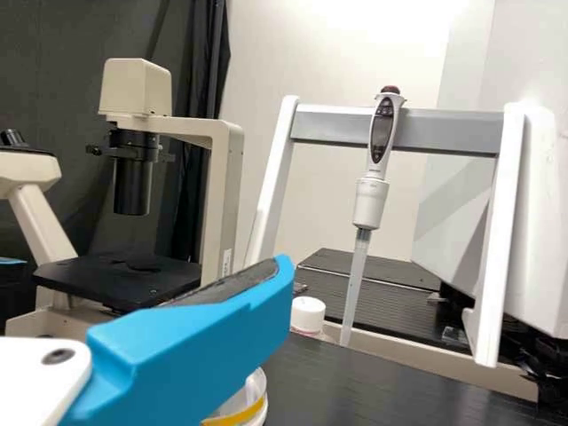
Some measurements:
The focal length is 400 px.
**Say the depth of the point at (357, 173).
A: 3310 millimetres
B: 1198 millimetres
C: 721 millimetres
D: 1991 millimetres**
B

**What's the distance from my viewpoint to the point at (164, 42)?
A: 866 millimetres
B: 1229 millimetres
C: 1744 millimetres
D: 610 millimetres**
B

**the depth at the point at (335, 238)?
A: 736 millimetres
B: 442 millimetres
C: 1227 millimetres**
C

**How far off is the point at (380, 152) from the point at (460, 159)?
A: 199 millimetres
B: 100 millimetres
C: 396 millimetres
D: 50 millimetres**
A

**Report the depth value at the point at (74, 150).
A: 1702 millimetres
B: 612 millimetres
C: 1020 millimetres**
C

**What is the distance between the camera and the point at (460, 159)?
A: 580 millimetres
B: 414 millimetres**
A

